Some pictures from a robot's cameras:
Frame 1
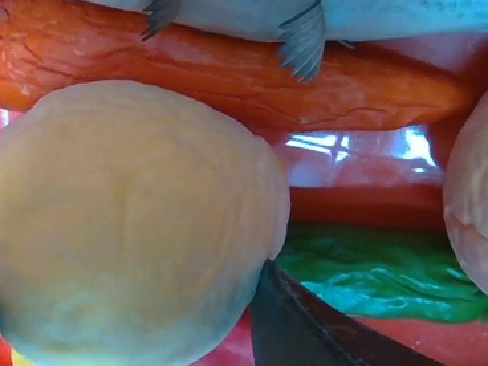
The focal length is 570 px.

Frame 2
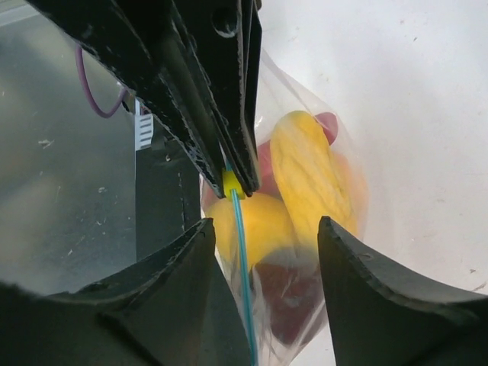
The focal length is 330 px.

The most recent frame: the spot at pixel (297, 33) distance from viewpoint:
47.7 centimetres
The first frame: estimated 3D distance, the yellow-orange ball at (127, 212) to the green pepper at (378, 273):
9.4 centimetres
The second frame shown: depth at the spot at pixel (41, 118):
55.0 centimetres
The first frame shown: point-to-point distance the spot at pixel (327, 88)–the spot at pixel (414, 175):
4.6 centimetres
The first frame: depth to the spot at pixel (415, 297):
18.4 centimetres
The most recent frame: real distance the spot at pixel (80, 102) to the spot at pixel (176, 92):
49.3 centimetres
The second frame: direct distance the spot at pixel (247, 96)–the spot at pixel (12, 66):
64.8 centimetres
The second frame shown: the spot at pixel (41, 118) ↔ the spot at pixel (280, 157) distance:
48.3 centimetres
